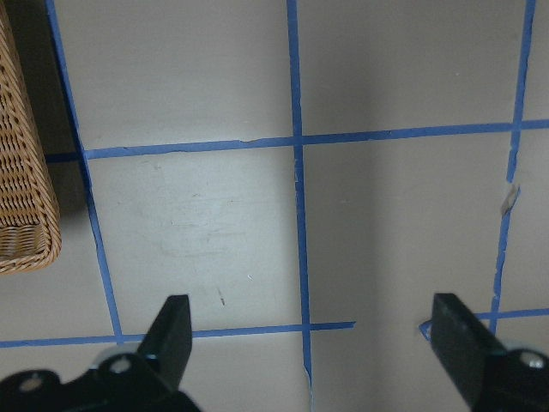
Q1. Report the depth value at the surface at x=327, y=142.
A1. about 17.4 inches

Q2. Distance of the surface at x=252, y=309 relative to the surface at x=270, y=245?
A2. about 3.5 inches

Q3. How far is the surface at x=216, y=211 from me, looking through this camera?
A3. about 18.3 inches

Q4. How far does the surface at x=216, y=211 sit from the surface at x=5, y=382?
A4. about 14.7 inches

